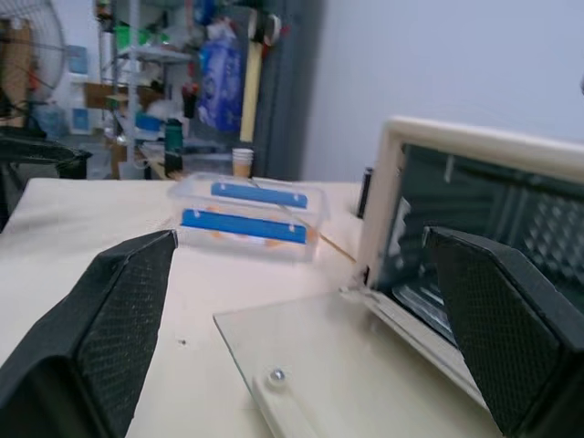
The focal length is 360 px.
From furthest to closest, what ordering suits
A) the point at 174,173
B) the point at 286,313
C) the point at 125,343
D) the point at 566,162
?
the point at 174,173 → the point at 286,313 → the point at 566,162 → the point at 125,343

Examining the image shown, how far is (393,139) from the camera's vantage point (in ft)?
0.987

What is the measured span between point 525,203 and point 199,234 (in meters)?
0.377

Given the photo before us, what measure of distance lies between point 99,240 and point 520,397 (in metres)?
0.468

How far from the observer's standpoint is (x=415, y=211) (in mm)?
332

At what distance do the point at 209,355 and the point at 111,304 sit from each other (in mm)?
236

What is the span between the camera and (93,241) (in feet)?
1.439

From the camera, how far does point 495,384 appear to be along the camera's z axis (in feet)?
0.231

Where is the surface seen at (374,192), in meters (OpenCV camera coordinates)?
(0.079, -0.023, 0.323)

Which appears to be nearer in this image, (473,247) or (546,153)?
(473,247)

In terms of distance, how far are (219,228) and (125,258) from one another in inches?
14.07

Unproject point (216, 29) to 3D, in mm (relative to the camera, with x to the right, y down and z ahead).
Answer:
(-211, -568, 1083)

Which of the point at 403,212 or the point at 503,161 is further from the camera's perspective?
the point at 403,212

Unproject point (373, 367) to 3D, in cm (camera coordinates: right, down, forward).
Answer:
(6.9, 11.9, 28.4)

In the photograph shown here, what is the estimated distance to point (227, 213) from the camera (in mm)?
426

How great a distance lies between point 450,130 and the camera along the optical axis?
25.0 cm

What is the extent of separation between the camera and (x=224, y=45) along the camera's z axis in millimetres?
1056

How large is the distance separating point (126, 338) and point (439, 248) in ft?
0.256

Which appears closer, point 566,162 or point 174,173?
point 566,162

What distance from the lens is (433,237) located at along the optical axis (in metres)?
0.099

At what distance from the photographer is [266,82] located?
98.5 centimetres

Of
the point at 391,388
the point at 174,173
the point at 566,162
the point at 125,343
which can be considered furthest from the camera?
the point at 174,173
